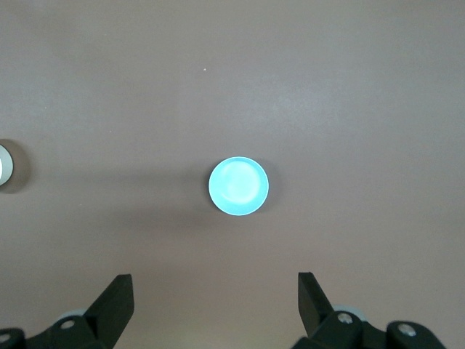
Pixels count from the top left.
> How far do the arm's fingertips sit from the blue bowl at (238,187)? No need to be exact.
44 cm
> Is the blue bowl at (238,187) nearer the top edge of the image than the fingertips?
yes
